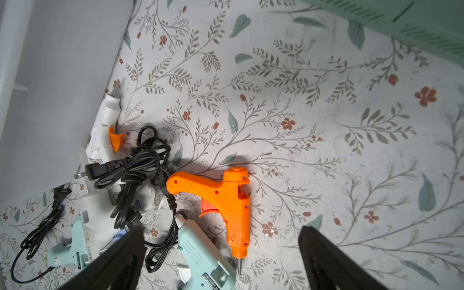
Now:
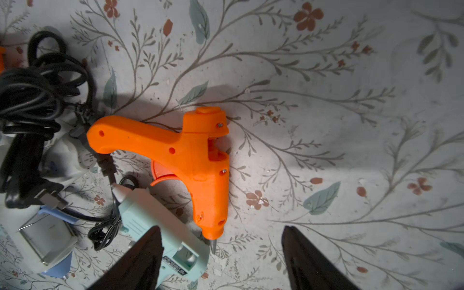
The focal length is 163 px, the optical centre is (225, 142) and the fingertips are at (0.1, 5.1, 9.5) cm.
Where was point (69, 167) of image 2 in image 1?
[148, 203]
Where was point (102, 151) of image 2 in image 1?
[173, 192]
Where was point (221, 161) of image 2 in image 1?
[245, 199]
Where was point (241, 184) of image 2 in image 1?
[258, 217]
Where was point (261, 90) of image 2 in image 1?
[267, 158]
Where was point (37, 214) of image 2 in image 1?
[112, 241]
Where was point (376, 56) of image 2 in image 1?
[325, 142]
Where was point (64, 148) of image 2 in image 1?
[148, 190]
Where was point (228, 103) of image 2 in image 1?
[248, 164]
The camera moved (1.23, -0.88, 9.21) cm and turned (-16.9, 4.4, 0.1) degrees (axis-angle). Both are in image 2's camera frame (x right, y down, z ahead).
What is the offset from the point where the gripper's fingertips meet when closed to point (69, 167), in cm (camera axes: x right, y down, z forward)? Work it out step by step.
In image 1: (148, 203)
Lens distortion: small
Corrected for the turn = (148, 203) rotated by (16.9, -4.4, -0.1) degrees = (138, 154)
Disparity in x = 138 - 69 = 69 px
Pixels from centre = 138 - 225 = -87 px
Depth = (focal length * move right - pixels from centre * move ahead) / disparity = (163 * 1.23 - (-87) * 9.21) / 69 = (200.49 - (-801.27)) / 69 = 1001.76 / 69 = 14.5 cm
Right of the camera = (x - centre x) * depth / focal length = (69 - 225) * 14.5 / 163 = -13.9 cm
Down from the camera = (y - centre y) * depth / focal length = (167 - 142) * 14.5 / 163 = 2.2 cm
From the fingertips = (right, down, depth) - fingertips = (-13.9, 2.2, 14.5) - (0.1, 5.1, 9.5) = (-14.0, -2.9, 5.0) cm
Between the fingers? no
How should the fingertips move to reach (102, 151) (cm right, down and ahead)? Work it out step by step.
In image 1: (173, 192)
Lens distortion: small
Corrected for the turn = (173, 192) rotated by (16.9, -4.4, -0.1) degrees = (162, 143)
Disparity in x = 162 - 102 = 60 px
Pixels from centre = 162 - 225 = -63 px
Depth = (focal length * move right - pixels from centre * move ahead) / disparity = (163 * 1.23 - (-63) * 9.21) / 60 = (200.49 - (-580.23)) / 60 = 780.72 / 60 = 13.0 cm
Right of the camera = (x - centre x) * depth / focal length = (102 - 225) * 13.0 / 163 = -9.8 cm
Down from the camera = (y - centre y) * depth / focal length = (151 - 142) * 13.0 / 163 = 0.7 cm
From the fingertips = (right, down, depth) - fingertips = (-9.8, 0.7, 13.0) - (0.1, 5.1, 9.5) = (-9.9, -4.4, 3.5) cm
Between the fingers? no
